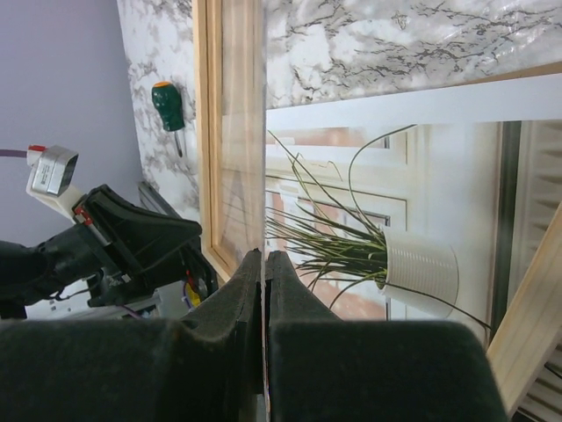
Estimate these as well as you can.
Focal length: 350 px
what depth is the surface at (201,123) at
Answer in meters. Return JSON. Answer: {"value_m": 0.356}
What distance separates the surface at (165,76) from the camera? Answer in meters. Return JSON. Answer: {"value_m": 0.476}
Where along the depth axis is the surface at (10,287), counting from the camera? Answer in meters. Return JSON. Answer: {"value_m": 0.330}
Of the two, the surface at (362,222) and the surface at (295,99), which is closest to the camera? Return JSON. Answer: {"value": "surface at (362,222)"}
